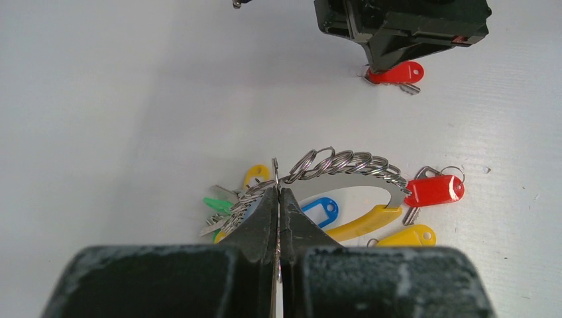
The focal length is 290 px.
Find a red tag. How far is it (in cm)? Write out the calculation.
Pixel: (438, 190)
Opposite edges: (431, 178), (435, 204)
Span in pixels = √((435 - 431)² + (204 - 178)²) = 26 px
Actual span ≈ 2.1 cm
Distance = focal length × actual span / span in pixels = 290 × 2.1 / 26 = 23.4 cm
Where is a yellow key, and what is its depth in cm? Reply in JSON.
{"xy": [418, 235], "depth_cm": 22.1}
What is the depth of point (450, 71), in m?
0.256
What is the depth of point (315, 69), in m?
0.276
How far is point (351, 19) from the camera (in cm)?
14.2
